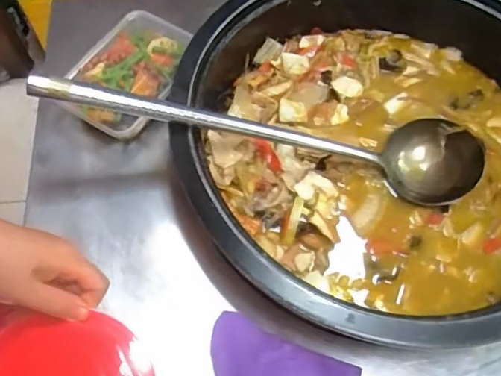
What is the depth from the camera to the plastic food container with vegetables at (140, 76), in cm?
64.7
